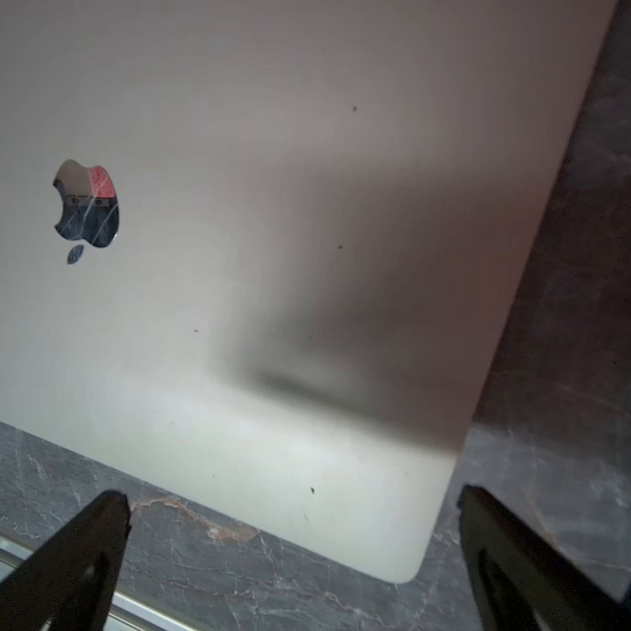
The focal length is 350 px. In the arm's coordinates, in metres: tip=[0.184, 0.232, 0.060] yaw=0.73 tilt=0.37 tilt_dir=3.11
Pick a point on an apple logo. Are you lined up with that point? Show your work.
Apple logo: pixel (84, 187)
Where the gripper would land: (318, 430)
Offset right in the picture ≈ -0.095 m
Offset up in the picture ≈ 0.083 m
Picture right, in the arm's axes = (cos(yaw), sin(yaw)) = (cos(0.73), sin(0.73)) = (0.745, 0.667)
Picture up, in the arm's axes = (-sin(yaw), cos(yaw)) = (-0.667, 0.745)
Move = offset right * picture right + offset up * picture up = -0.095 * (0.745, 0.667) + 0.083 * (-0.667, 0.745) = (-0.126, -0.002) m
New position = tip + move = (0.184, 0.232) + (-0.126, -0.002) = (0.058, 0.230) m
Distance to move = sqrt((-0.126)^2 + (-0.002)^2) = 0.126 m
Lined up (within 0.02 m)? 0.126 >= 0.02, so no
